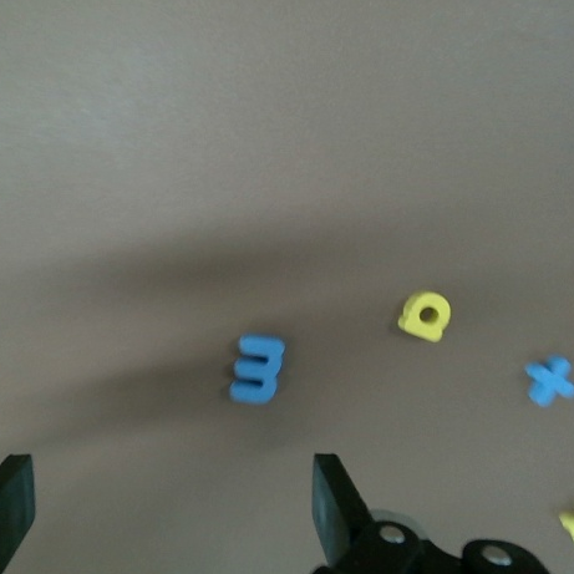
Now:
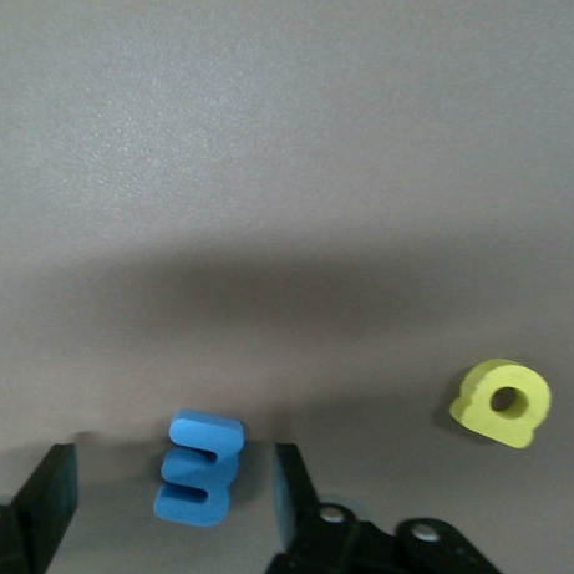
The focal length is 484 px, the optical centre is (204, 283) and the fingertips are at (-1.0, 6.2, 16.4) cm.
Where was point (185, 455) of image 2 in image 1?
[248, 360]
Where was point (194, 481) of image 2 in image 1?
[255, 376]
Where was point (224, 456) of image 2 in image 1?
[272, 358]
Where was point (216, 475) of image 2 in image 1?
[268, 370]
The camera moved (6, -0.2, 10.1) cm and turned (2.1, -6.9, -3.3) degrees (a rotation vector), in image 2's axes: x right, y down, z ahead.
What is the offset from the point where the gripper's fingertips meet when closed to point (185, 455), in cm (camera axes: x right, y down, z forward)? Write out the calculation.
Same point in image 1: (248, 360)
Lens distortion: small
Corrected for the turn = (248, 360) rotated by (-2.1, 6.9, 3.3) degrees = (303, 384)
Disparity in x = 303 - 185 = 118 px
Pixels from centre = 303 - 204 = 99 px
Depth = (focal length * move right - pixels from centre * move ahead) / disparity = (484 * 6 - 99 * 10.1) / 118 = (2904 - 999.9) / 118 = 1904.1 / 118 = 16.1 cm
Right of the camera = (x - centre x) * depth / focal length = (185 - 204) * 16.1 / 484 = -0.6 cm
Down from the camera = (y - centre y) * depth / focal length = (455 - 283) * 16.1 / 484 = 5.7 cm
Offset = (right, down, depth) - fingertips = (-0.6, 5.7, 16.1) - (-1.0, 6.2, 16.4) = (0.4, -0.5, -0.3) cm
Between the fingers? yes
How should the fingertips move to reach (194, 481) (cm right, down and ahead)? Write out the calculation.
Same point in image 1: (255, 376)
Lens distortion: small
Corrected for the turn = (255, 376) rotated by (-2.1, 6.9, 3.3) degrees = (309, 401)
Disparity in x = 309 - 194 = 115 px
Pixels from centre = 309 - 204 = 105 px
Depth = (focal length * move right - pixels from centre * move ahead) / disparity = (484 * 6 - 105 * 10.1) / 115 = (2904 - 1060.5) / 115 = 1843.5 / 115 = 16.0 cm
Right of the camera = (x - centre x) * depth / focal length = (194 - 204) * 16.0 / 484 = -0.3 cm
Down from the camera = (y - centre y) * depth / focal length = (481 - 283) * 16.0 / 484 = 6.5 cm
Offset = (right, down, depth) - fingertips = (-0.3, 6.5, 16.0) - (-1.0, 6.2, 16.4) = (0.7, 0.3, -0.4) cm
Between the fingers? yes
